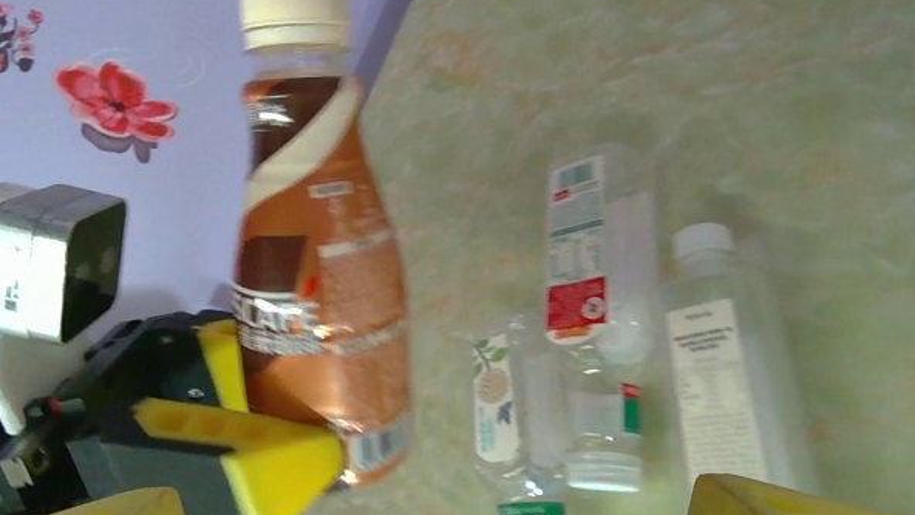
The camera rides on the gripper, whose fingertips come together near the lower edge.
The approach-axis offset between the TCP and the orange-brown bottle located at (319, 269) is 3.9 inches.
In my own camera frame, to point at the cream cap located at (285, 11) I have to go up.
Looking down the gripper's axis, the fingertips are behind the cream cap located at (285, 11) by 4.8 inches.
